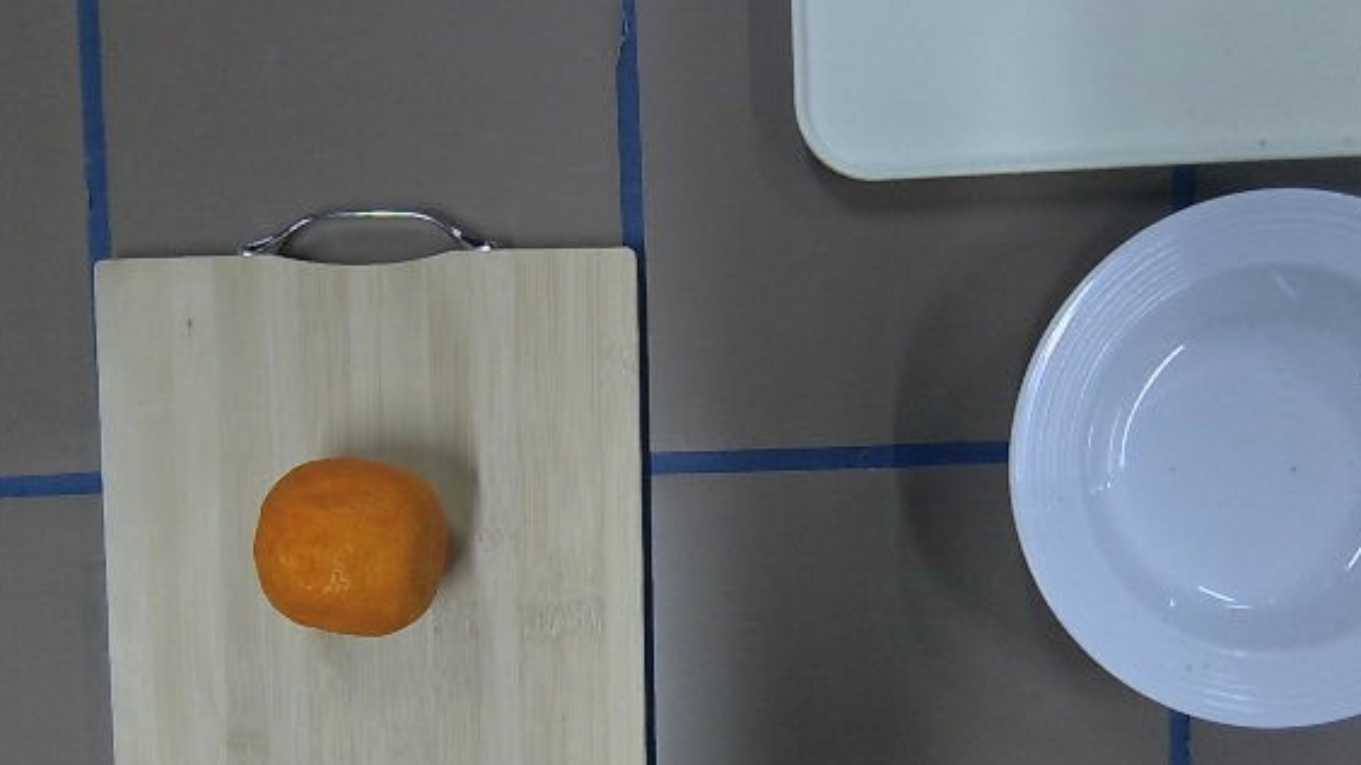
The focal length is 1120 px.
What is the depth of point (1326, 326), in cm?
47.5
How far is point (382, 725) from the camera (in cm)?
49.8
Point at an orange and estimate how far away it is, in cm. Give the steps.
Pixel: (353, 532)
Edges: (256, 527), (446, 565)
Apparent size = sqrt((446 - 256)^2 + (565 - 527)^2) = 194 px
Real size ≈ 7.5 cm
Distance = focal length * real size / apparent size = 1120 * 7.5 / 194 = 43.3 cm
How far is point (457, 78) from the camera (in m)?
0.49
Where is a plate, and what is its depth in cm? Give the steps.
Pixel: (1210, 438)
Edges: (1210, 201), (1210, 717)
Apparent size = 717 - 201 = 516 px
Real size ≈ 21.3 cm
Distance = focal length * real size / apparent size = 1120 * 21.3 / 516 = 46.2 cm
